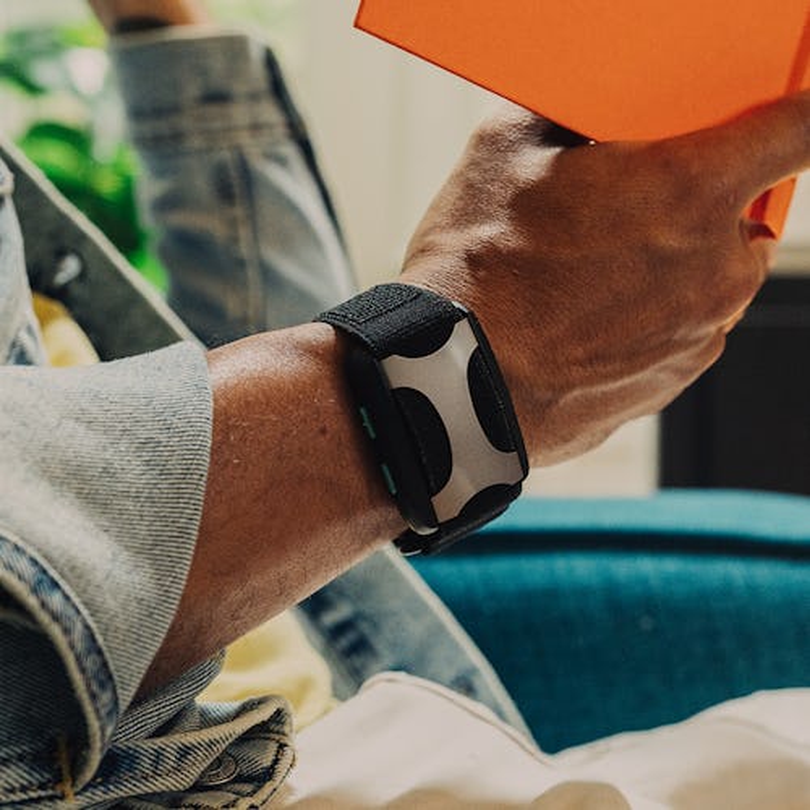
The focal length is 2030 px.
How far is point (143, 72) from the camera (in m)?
0.974
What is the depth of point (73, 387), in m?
0.580
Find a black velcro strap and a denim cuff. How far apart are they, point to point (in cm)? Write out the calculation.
Black velcro strap: pixel (396, 319), depth ≈ 64.0 cm
Denim cuff: pixel (198, 88), depth ≈ 96.7 cm
Difference across the image ≈ 15.7 cm
Depth difference = 96.7 - 64.0 = 32.7 cm
Distance = √(difference across the image² + depth difference²) = √(15.7² + 32.7²) = 36.3 cm
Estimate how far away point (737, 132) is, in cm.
69.9
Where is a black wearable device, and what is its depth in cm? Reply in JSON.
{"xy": [431, 410], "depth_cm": 63.5}
